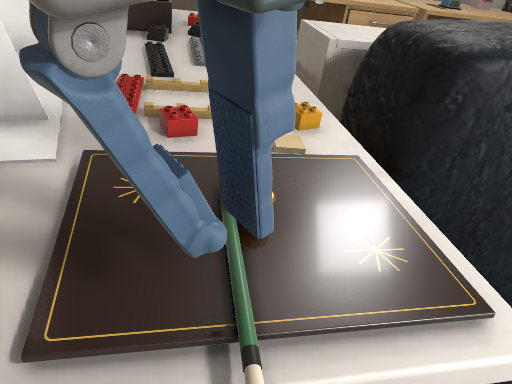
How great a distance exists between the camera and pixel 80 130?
0.401 m

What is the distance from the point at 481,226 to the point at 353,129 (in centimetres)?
22.9

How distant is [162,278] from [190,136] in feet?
0.712

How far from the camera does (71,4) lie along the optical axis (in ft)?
0.307

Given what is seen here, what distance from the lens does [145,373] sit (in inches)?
7.68

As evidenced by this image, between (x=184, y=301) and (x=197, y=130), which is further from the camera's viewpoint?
(x=197, y=130)

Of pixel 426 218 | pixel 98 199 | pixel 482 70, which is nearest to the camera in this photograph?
pixel 98 199

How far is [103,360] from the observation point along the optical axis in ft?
0.649

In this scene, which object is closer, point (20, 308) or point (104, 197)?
point (20, 308)

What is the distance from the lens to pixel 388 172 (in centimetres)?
54.0

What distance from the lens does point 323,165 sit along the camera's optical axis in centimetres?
38.1

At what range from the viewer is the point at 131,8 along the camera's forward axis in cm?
75.4

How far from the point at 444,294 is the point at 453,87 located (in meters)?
0.308

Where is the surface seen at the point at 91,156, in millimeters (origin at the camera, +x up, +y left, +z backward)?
(30, 137, -339)

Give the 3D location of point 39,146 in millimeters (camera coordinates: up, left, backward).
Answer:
(40, 191, -358)

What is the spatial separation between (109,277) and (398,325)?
0.166m

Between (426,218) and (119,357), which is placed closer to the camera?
(119,357)

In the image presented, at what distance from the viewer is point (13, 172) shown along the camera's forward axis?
324mm

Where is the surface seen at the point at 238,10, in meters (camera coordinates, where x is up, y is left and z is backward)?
(0.060, 0.006, -0.134)

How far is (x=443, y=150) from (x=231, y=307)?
15.28 inches

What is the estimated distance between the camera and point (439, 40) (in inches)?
20.04

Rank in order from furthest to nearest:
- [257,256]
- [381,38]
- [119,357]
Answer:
[381,38] > [257,256] > [119,357]

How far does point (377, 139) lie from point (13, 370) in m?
0.491
